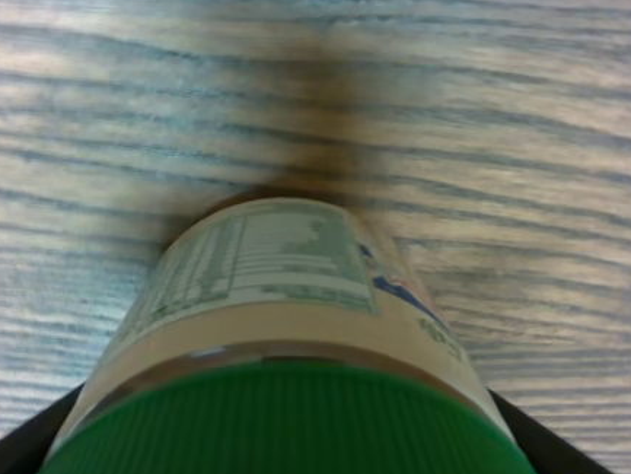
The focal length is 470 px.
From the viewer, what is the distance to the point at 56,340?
4.58 inches

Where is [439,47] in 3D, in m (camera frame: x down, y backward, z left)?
(-0.039, -0.098, -0.025)

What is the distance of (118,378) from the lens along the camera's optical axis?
0.195 ft

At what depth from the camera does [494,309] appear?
0.122 m

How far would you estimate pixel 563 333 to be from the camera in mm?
126

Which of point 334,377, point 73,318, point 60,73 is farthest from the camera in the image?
point 73,318

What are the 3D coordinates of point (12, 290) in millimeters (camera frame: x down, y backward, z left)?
(13, -111, 74)

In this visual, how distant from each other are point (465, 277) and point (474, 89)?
1.75 inches

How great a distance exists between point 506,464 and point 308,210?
61mm

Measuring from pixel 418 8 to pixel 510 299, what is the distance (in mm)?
73

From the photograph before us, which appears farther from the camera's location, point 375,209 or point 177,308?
point 375,209

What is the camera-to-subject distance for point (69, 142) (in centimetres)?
9.9

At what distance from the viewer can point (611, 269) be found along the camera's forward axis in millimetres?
120

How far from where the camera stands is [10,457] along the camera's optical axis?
0.202 feet

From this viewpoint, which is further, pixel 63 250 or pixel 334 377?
pixel 63 250

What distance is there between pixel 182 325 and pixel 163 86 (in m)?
0.057

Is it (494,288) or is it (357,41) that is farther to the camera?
(494,288)

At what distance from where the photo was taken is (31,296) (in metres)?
0.112

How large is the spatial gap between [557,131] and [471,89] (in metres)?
0.022

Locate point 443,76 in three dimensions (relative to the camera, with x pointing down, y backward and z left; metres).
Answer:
(-0.034, -0.100, -0.027)

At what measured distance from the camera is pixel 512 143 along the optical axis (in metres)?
0.107

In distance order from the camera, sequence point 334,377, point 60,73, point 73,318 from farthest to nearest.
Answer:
1. point 73,318
2. point 60,73
3. point 334,377

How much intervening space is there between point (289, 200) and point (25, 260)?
64 millimetres
